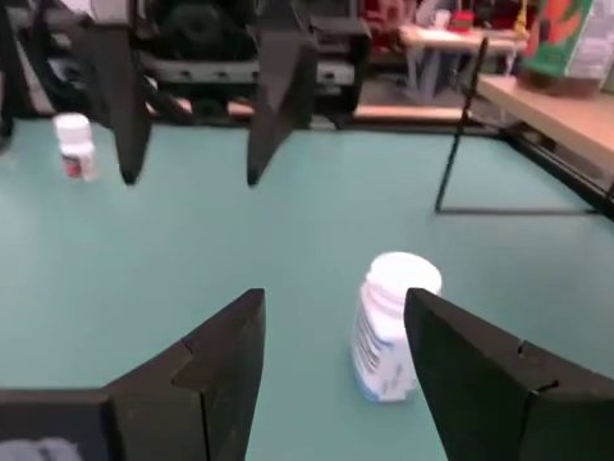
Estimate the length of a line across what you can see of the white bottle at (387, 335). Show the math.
Real size ≈ 9.1 cm
Opposite edges: (371, 400), (409, 253)
Size in the image = sqrt((409 - 371)^2 + (400 - 253)^2) = 152 px
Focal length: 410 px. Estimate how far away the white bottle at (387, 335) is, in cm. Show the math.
Distance from the camera = focal length * real size / size in the image = 410 * 9.1 / 152 = 24.5 cm
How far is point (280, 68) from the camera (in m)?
0.20
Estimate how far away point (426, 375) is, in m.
0.09
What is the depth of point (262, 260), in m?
0.36
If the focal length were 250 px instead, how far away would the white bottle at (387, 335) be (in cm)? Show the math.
Distance from the camera = focal length * real size / size in the image = 250 * 9.1 / 152 = 15.0 cm
